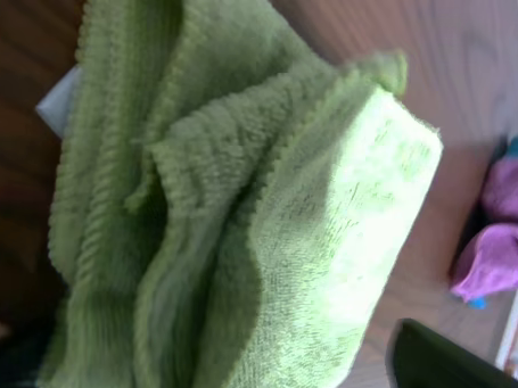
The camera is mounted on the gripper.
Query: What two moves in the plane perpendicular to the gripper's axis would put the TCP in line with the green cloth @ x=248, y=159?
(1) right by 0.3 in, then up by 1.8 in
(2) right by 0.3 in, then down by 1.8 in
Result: (1)
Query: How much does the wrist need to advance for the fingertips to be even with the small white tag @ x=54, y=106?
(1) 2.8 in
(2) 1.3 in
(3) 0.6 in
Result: (3)
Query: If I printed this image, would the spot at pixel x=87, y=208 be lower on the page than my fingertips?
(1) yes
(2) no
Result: (2)
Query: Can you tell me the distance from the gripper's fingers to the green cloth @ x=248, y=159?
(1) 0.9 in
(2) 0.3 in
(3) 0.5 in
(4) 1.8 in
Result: (4)
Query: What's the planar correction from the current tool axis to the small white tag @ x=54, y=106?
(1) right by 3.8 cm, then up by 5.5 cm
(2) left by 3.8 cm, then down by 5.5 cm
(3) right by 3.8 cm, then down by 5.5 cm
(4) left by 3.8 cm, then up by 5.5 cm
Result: (4)
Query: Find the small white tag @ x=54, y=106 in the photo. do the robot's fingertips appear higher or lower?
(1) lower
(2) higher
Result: (1)
